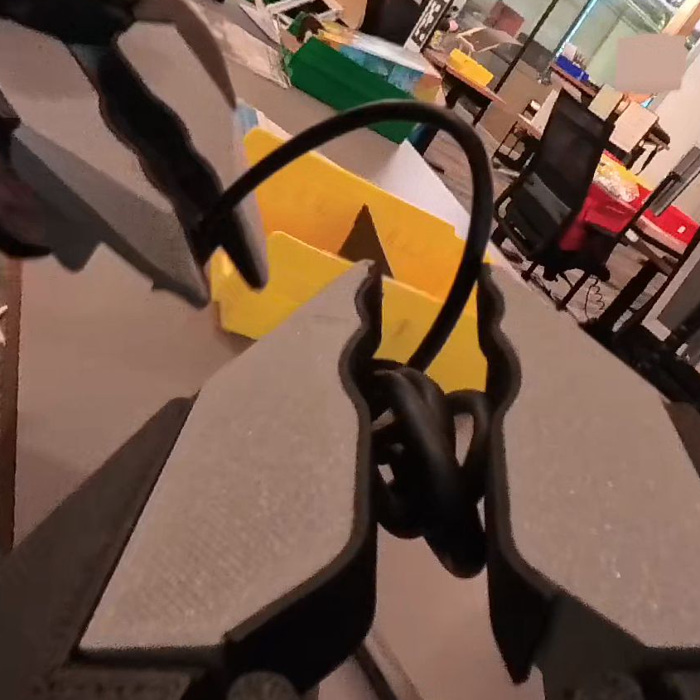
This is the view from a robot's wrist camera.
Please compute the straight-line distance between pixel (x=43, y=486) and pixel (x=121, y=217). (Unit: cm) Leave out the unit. 22.4
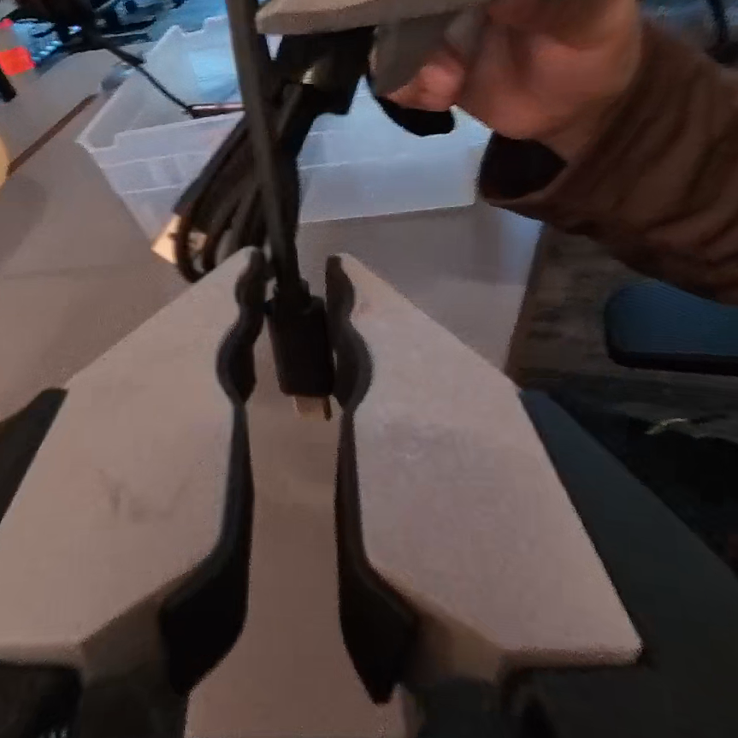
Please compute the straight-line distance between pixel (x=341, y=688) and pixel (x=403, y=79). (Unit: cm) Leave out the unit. 23.1
